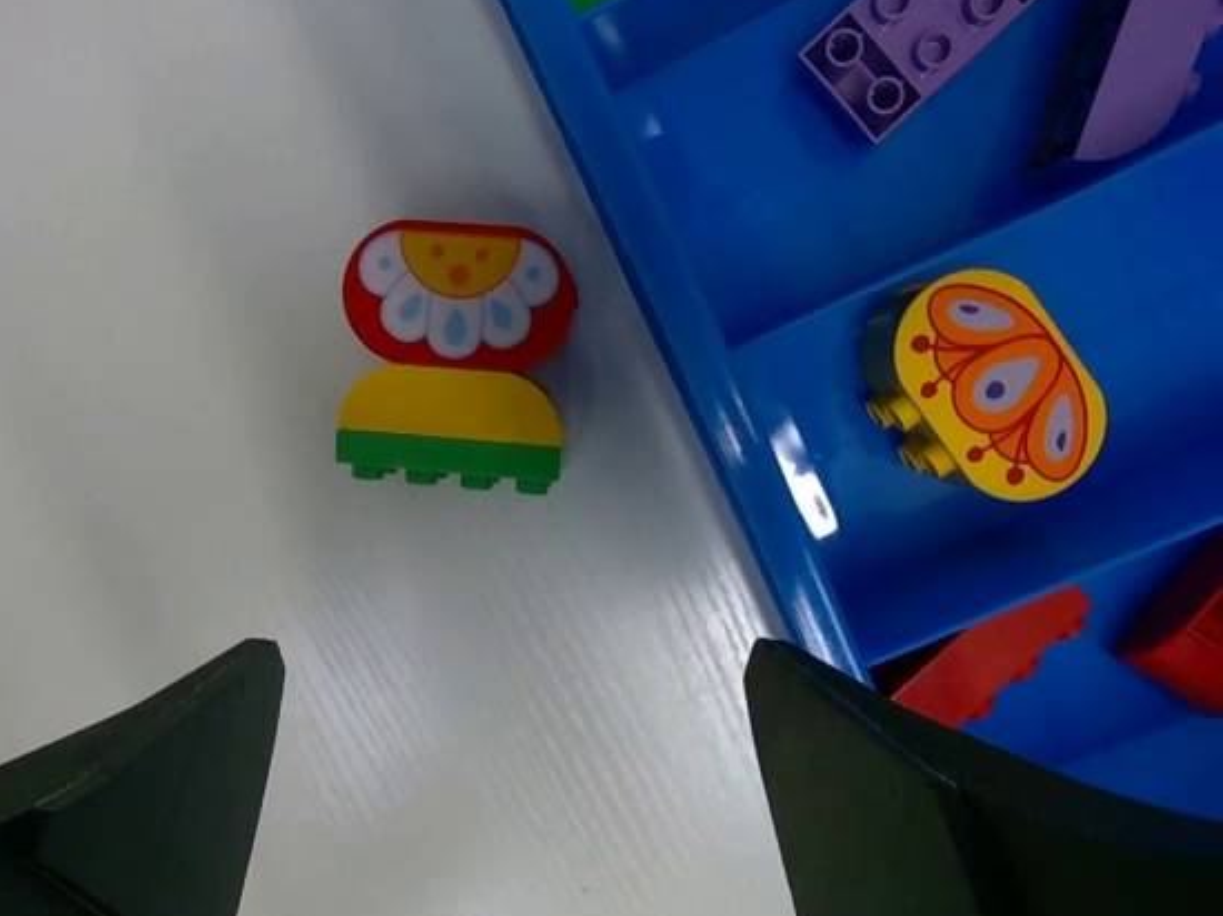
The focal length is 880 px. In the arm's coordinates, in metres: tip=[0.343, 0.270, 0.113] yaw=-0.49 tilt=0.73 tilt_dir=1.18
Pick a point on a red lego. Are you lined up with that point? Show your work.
Red lego: pixel (1170, 643)
Where the gripper would land if lowered straight down: (551, 552)
Gap right in the image ≈ 0.173 m
Gap up in the image ≈ -0.022 m
Image right, in the arm's axes = (cos(yaw), sin(yaw)) = (cos(-0.49), sin(-0.49)) = (0.882, -0.471)
Image up, in the arm's axes = (-sin(yaw), cos(yaw)) = (0.471, 0.882)
Move = gap right * image right + gap up * image up = 0.173 * (0.882, -0.471) + (-0.022) * (0.471, 0.882) = (0.142, -0.101) m
Target = tip + move = (0.343, 0.270) + (0.142, -0.101) = (0.485, 0.169) m
Length of the move = sqrt(0.142^2 + (-0.101)^2) = 0.174 m
Lined up (within 0.02 m)? 0.174 >= 0.02, so no
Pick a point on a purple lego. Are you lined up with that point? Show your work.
Purple lego: pixel (899, 43)
Where the gripper would land if lowered straight down: (551, 552)
Gap right in the image ≈ 0.091 m
Gap up in the image ≈ 0.136 m
Image right, in the arm's axes = (cos(yaw), sin(yaw)) = (cos(-0.49), sin(-0.49)) = (0.882, -0.471)
Image up, in the arm's axes = (-sin(yaw), cos(yaw)) = (0.471, 0.882)
Move = gap right * image right + gap up * image up = 0.091 * (0.882, -0.471) + 0.136 * (0.471, 0.882) = (0.144, 0.077) m
Target = tip + move = (0.343, 0.270) + (0.144, 0.077) = (0.487, 0.347) m
Length of the move = sqrt(0.144^2 + 0.077^2) = 0.163 m
Lined up (within 0.02 m)? 0.163 >= 0.02, so no
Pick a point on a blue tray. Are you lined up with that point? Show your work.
Blue tray: pixel (761, 223)
Where the gripper would land if lowered straight down: (551, 552)
Gap right in the image ≈ 0.060 m
Gap up in the image ≈ 0.096 m
Image right, in the arm's axes = (cos(yaw), sin(yaw)) = (cos(-0.49), sin(-0.49)) = (0.882, -0.471)
Image up, in the arm's axes = (-sin(yaw), cos(yaw)) = (0.471, 0.882)
Move = gap right * image right + gap up * image up = 0.060 * (0.882, -0.471) + 0.096 * (0.471, 0.882) = (0.098, 0.056) m
Target = tip + move = (0.343, 0.270) + (0.098, 0.056) = (0.441, 0.326) m
Length of the move = sqrt(0.098^2 + 0.056^2) = 0.113 m
Lined up (within 0.02 m)? 0.113 >= 0.02, so no
